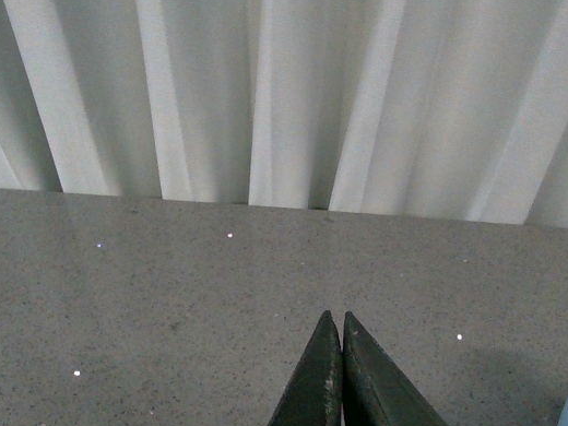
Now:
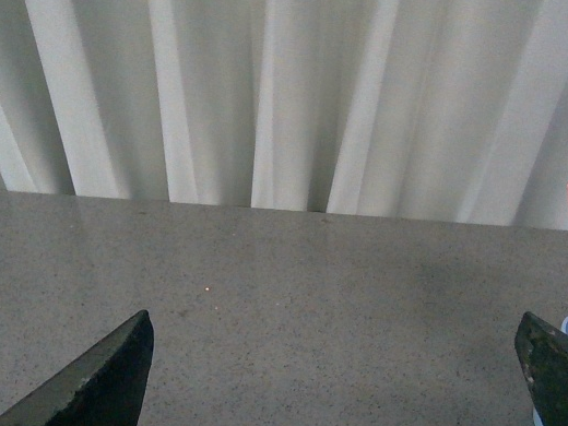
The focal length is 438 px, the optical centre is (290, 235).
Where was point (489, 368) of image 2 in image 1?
[505, 388]
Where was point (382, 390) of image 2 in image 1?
hidden
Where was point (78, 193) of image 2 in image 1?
[64, 190]
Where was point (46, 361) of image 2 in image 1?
[25, 382]
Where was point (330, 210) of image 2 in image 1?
[333, 207]
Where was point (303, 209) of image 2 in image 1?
[303, 206]
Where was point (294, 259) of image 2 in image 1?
[294, 263]
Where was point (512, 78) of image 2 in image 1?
[531, 67]
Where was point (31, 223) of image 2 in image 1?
[14, 224]
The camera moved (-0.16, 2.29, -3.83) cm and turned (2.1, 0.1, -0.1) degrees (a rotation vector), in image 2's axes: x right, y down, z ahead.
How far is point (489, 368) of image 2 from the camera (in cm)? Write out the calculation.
Same point in image 1: (505, 388)
Lens distortion: small
Corrected for the turn = (505, 388) rotated by (-2.1, -0.1, 0.1) degrees = (507, 406)
Parallax in y = 406 - 368 = 38 px
Pixels from centre = 406 - 235 = 171 px
Depth = (focal length * move down - pixels from centre * move ahead) / parallax = (438 * 2.29 - 171 * (-3.83)) / 38 = (1003.02 - (-654.93)) / 38 = 1657.95 / 38 = 43.6 cm
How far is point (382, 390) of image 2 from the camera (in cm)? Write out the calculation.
Same point in image 1: hidden, so can't triangulate
Depth ~ 40.3 cm
